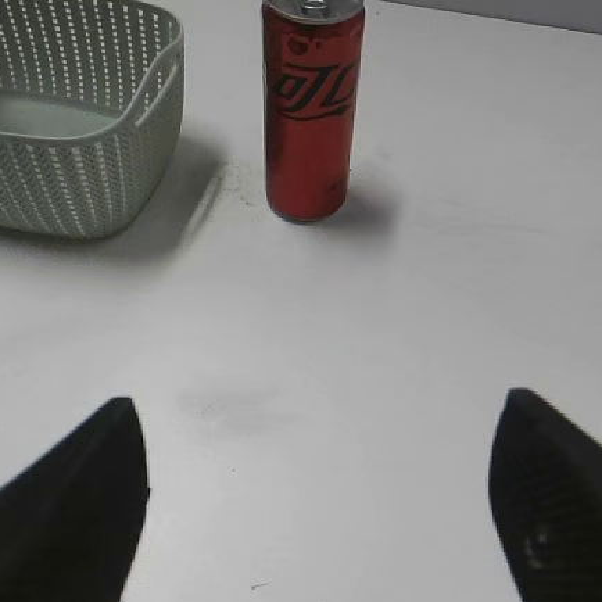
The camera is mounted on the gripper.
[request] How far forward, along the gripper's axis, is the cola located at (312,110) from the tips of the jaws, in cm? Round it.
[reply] About 29 cm.
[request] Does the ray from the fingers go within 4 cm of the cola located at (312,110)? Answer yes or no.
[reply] Yes.
